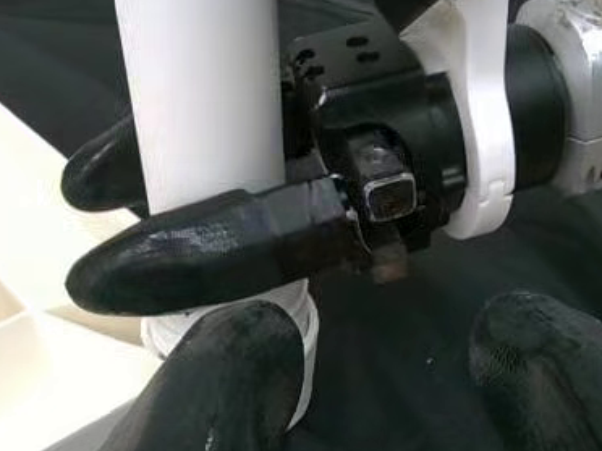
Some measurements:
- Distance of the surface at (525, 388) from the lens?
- approximately 0.078 meters
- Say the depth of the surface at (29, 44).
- approximately 0.445 meters
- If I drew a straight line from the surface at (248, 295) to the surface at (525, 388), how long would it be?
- approximately 0.081 meters
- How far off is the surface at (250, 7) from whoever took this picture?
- approximately 0.147 meters
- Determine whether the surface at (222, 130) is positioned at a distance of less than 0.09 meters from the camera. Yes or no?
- no
